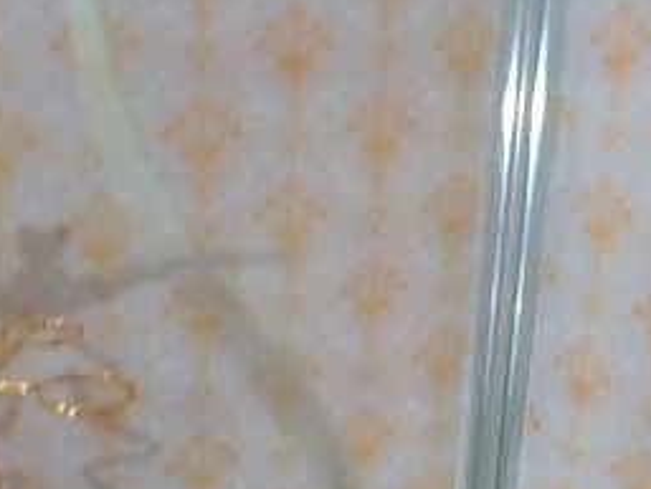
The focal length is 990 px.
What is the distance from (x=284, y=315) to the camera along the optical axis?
74.4 centimetres

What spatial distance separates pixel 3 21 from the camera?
0.61 m

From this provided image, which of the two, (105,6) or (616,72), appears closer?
(105,6)

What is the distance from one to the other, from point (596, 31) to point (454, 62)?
0.331 ft

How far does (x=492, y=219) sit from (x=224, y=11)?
0.27 meters

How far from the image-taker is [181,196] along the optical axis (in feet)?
2.25

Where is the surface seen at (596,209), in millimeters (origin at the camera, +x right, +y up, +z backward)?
(197, 24, -752)

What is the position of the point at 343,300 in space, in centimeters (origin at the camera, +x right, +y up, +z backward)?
(1.3, -4.4, -76.6)

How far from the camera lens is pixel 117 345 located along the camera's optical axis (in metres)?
0.69

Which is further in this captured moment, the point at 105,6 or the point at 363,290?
the point at 363,290

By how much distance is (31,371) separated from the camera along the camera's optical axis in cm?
65.9

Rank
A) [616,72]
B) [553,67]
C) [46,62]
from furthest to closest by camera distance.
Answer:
[553,67] → [616,72] → [46,62]

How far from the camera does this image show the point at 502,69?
0.79 m

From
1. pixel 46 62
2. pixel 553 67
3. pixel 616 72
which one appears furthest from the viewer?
pixel 553 67

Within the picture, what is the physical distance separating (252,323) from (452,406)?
0.21 meters

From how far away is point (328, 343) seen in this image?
0.77m

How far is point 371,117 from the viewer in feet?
2.44

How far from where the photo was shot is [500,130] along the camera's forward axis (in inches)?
31.15

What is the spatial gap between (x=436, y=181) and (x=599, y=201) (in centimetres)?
12.0

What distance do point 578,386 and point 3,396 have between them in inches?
17.02

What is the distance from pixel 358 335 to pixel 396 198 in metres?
0.11

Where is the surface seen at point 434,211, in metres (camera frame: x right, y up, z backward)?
(0.083, 0.024, -0.787)

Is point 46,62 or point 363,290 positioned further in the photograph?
point 363,290
